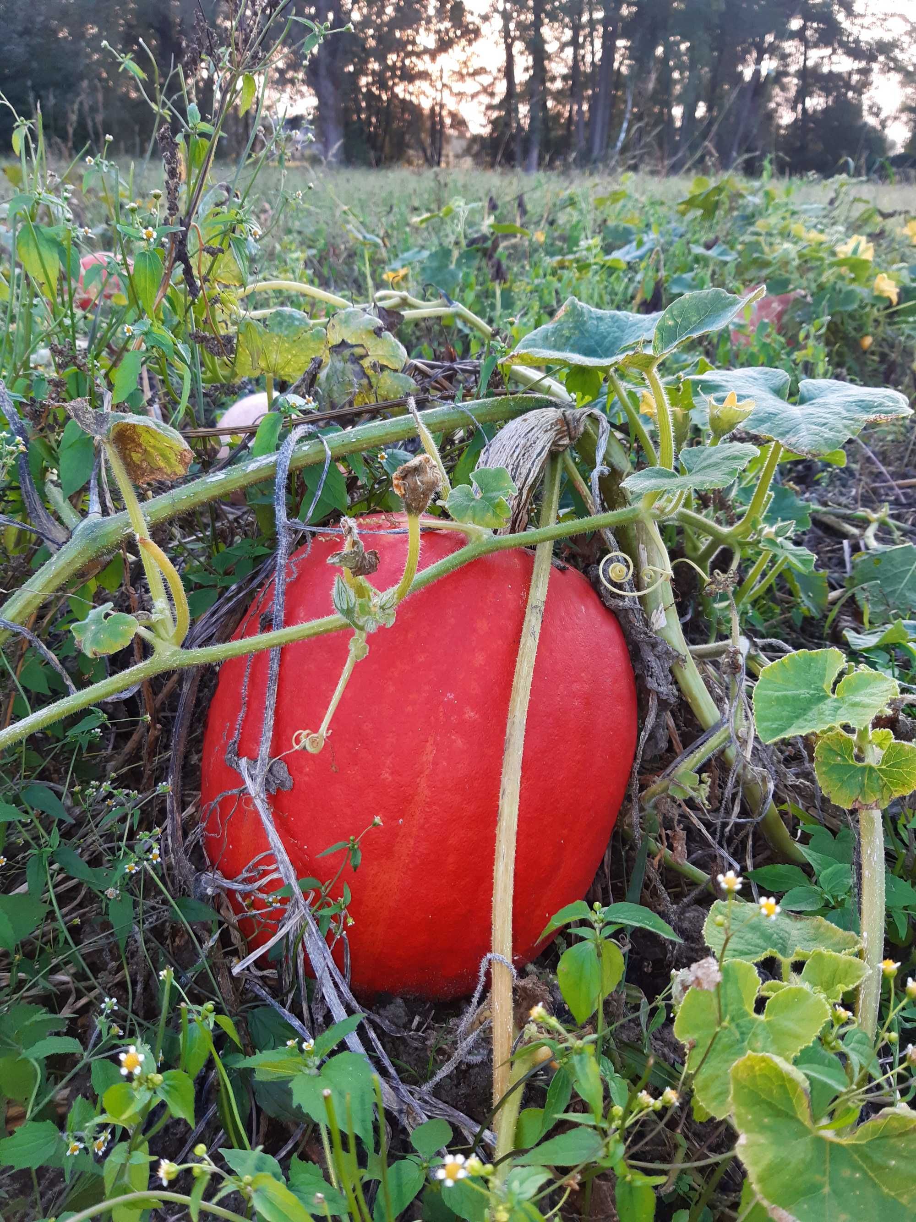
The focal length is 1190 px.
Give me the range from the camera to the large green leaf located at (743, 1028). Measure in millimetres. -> 628 millimetres.
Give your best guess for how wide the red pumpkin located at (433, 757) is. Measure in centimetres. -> That'd be about 30.0 centimetres.
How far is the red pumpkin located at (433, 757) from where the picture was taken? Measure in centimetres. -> It's about 82.6 centimetres away.
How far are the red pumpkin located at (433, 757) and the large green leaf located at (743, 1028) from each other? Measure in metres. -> Close to 0.286 metres.
